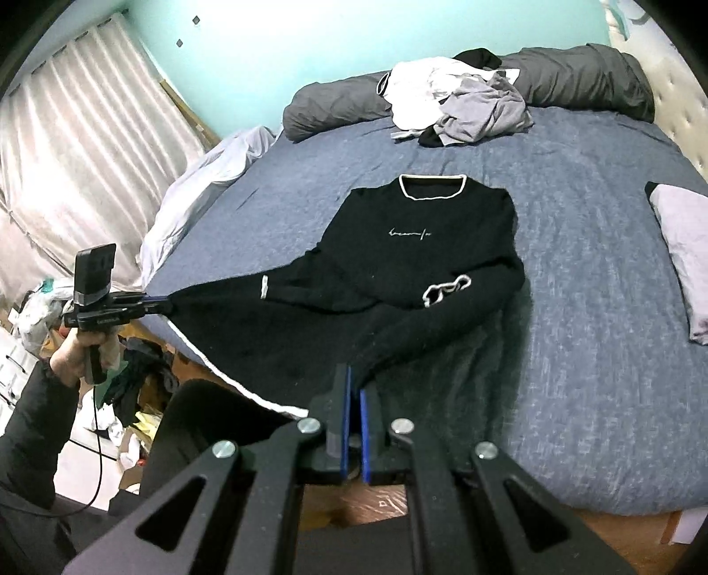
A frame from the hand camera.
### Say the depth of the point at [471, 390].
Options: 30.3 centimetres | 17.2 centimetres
30.3 centimetres

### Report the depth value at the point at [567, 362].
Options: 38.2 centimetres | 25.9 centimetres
25.9 centimetres

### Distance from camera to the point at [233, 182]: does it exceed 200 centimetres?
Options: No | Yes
No

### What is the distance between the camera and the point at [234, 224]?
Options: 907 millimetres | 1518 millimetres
907 millimetres

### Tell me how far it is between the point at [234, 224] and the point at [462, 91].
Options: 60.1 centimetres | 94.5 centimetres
94.5 centimetres

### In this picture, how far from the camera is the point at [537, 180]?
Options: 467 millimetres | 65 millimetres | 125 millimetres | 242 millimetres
467 millimetres

